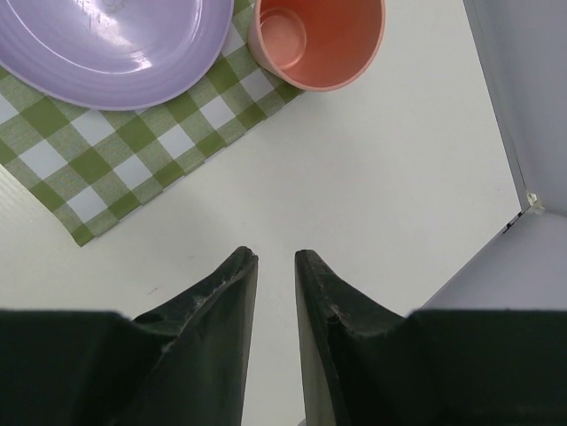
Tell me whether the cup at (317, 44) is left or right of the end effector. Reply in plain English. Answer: From the hand's current position, the cup at (317, 44) is to the right.
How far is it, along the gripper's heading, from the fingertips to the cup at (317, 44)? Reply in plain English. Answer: In the gripper's forward direction, the gap from the tips to the cup at (317, 44) measures 24.4 cm.
